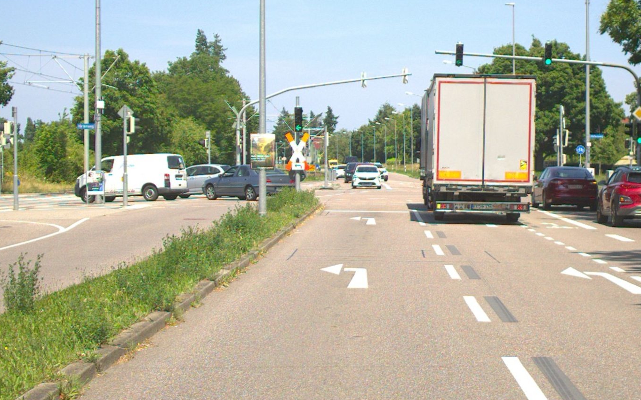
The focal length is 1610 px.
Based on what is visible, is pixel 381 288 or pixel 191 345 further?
pixel 381 288

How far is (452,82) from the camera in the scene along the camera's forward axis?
3967 cm

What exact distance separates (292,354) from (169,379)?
175 centimetres

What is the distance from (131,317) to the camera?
1408 cm

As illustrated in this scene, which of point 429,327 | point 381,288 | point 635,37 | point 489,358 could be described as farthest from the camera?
point 635,37

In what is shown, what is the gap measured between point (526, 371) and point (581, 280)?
32.0 feet

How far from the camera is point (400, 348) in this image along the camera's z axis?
13.4 m

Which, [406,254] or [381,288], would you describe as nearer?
[381,288]

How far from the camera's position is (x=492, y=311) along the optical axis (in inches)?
666

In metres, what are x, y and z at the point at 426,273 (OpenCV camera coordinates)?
(1.49, 1.03, 22.64)

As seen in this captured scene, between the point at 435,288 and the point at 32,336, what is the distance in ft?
26.0

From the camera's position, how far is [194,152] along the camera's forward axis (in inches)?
2642

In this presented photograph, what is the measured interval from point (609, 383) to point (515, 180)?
28792 millimetres

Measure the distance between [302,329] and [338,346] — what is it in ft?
4.84

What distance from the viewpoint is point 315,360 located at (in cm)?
1252

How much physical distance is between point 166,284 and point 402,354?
196 inches

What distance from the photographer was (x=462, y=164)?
40.0 metres

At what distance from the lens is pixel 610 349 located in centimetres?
1350

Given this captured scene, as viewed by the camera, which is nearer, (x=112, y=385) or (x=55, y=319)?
(x=112, y=385)

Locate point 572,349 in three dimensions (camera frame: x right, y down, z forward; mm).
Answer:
(2110, 1254, 13490)

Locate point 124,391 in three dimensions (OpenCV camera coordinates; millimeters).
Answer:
(-1303, 1269, 10779)

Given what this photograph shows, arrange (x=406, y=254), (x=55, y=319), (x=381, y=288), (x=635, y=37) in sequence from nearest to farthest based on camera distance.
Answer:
(x=55, y=319), (x=381, y=288), (x=406, y=254), (x=635, y=37)

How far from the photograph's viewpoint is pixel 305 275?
22.0 meters
